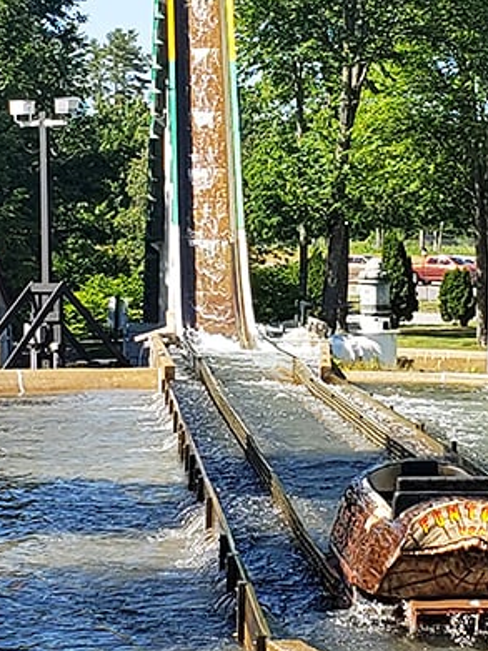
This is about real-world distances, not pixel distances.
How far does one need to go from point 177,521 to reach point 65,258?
45338 millimetres

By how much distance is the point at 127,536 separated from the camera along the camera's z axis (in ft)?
50.5

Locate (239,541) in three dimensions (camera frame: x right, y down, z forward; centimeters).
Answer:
(-5, 209, 1523)

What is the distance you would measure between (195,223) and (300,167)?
18.9 ft

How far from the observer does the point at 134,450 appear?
2133cm

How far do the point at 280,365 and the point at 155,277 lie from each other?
1660 cm

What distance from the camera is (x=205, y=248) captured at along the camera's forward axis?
35531 millimetres

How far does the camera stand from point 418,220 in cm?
4241

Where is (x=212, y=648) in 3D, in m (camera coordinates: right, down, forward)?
(-0.23, 2.31, 11.34)

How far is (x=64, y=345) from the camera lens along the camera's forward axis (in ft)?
128

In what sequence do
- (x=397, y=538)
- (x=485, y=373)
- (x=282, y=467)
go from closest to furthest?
(x=397, y=538), (x=282, y=467), (x=485, y=373)

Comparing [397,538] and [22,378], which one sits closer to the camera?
[397,538]

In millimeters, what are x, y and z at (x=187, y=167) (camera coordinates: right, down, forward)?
(-1371, -3828, 37394)

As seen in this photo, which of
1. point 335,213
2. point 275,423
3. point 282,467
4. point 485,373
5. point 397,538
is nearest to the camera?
point 397,538

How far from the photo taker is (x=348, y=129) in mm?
42525

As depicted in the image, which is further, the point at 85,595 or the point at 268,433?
the point at 268,433

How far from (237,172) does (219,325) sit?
4.36 m

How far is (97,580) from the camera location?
13.5 m

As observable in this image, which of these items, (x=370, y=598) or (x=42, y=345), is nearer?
(x=370, y=598)

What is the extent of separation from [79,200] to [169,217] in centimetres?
2225

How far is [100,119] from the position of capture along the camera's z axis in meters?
65.0

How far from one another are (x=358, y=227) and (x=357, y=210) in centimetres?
113

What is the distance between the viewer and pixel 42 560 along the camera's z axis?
14.3 m
